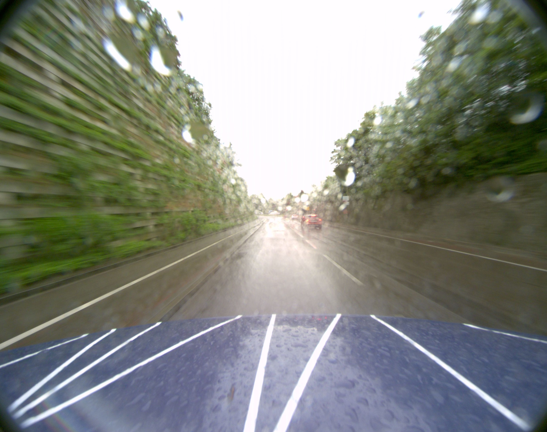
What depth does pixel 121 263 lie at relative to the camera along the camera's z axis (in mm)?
5898

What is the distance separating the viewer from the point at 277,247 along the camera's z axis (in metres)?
10.1

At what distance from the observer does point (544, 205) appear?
597cm

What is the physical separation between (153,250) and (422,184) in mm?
13997

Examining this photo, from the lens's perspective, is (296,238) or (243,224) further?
(243,224)

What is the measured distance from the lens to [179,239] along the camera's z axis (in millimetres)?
9572

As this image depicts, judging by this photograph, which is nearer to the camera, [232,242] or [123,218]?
[123,218]

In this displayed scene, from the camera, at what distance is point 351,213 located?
2497 centimetres

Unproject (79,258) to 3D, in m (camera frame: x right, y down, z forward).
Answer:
(-5.05, 1.03, 4.97)

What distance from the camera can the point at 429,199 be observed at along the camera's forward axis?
11.1m

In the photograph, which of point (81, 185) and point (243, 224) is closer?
point (81, 185)

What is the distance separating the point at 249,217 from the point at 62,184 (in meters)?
36.4

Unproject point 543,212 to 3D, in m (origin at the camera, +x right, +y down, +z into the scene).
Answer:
(8.30, -0.19, 5.92)

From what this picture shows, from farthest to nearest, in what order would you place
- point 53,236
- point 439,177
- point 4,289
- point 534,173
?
point 439,177 > point 534,173 > point 53,236 > point 4,289

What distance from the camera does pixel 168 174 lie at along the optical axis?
1145 cm

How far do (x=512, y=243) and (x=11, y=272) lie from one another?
13.9m

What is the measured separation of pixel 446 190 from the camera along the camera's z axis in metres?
9.99

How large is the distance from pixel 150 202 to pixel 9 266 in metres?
5.59

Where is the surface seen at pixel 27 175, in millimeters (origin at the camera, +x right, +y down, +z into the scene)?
(-6096, -1050, 4748)

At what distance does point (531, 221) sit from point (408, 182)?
5.82 metres

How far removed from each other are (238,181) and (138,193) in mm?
38760

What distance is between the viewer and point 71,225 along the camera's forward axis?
4670 mm

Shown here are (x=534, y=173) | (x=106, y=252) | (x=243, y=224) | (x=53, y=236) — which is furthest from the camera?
(x=243, y=224)
